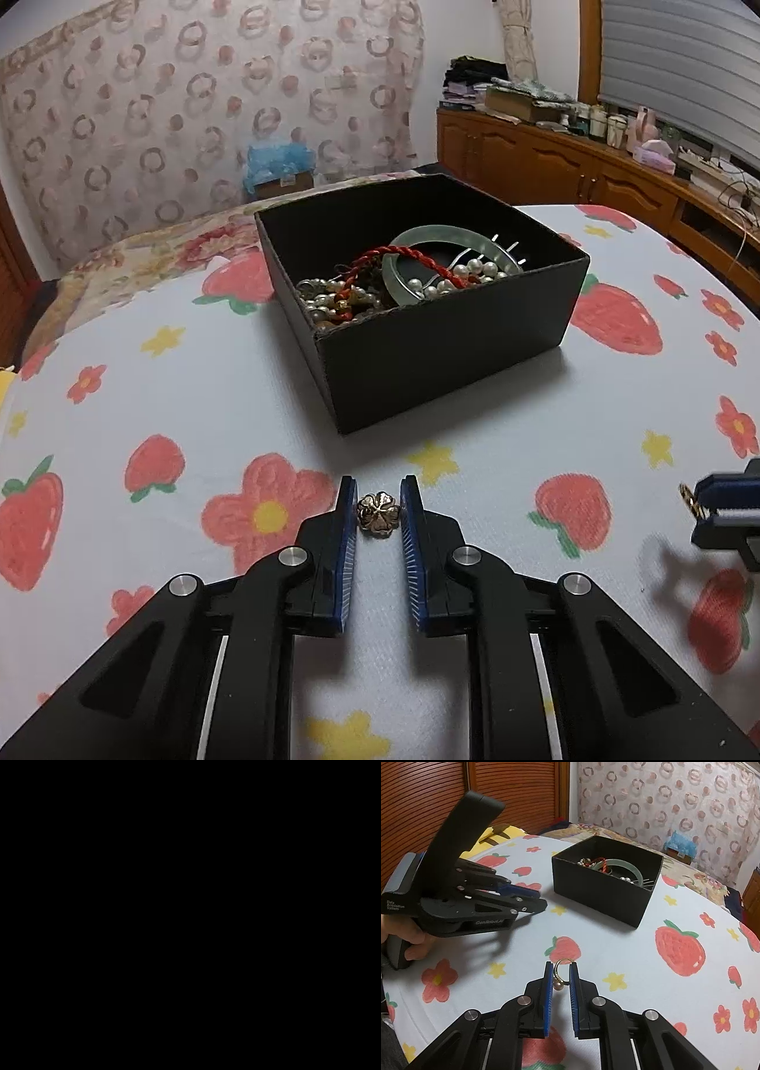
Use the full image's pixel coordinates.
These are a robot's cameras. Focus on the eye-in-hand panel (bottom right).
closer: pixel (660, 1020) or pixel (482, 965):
pixel (660, 1020)
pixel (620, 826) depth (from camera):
188.5 centimetres
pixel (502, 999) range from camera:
13.3 centimetres
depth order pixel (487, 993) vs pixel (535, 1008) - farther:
pixel (487, 993)
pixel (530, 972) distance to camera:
15.6 centimetres
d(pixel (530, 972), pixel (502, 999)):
3.9 centimetres
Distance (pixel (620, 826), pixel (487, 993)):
224.0 centimetres
